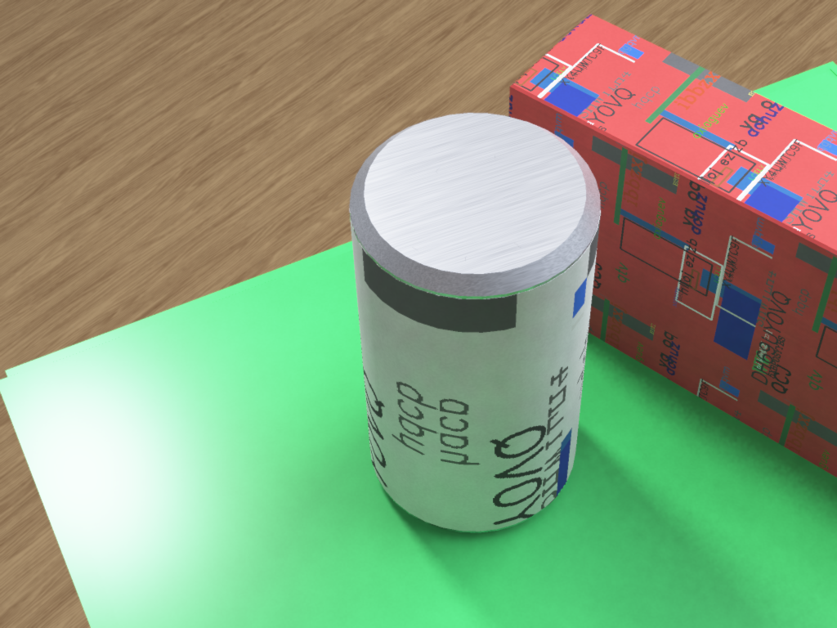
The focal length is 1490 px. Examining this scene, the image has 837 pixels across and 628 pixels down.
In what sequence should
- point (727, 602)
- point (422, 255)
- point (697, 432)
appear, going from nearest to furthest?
point (422, 255) → point (727, 602) → point (697, 432)

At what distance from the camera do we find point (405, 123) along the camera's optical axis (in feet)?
7.921

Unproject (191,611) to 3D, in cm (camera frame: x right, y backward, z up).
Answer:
(-6.8, -45.0, -9.0)

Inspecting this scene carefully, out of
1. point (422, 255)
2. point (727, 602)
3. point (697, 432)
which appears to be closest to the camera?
point (422, 255)

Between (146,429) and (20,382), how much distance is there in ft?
0.162

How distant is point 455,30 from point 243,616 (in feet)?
7.175

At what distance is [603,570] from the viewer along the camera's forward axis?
45.5 centimetres

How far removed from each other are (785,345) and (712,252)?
0.120ft

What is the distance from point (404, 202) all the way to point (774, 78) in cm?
218.7

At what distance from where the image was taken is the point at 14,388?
1.653 ft

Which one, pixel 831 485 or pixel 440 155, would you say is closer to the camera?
pixel 440 155

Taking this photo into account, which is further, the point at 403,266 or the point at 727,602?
the point at 727,602

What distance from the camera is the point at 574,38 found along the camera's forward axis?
0.468 m

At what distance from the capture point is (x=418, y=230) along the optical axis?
38.1 centimetres

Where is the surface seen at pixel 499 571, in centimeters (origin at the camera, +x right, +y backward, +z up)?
(2.5, -45.6, -7.9)

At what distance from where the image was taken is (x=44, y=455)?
19.14 inches

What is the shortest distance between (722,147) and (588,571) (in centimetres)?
13.4

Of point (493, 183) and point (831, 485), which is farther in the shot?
point (831, 485)

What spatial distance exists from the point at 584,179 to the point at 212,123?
82.11 inches

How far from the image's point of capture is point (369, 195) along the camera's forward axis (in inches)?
15.31

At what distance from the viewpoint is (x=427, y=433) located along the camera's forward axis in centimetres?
42.4

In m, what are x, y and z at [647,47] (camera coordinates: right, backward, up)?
(0.071, -0.464, 0.083)

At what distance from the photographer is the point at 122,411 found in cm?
49.7
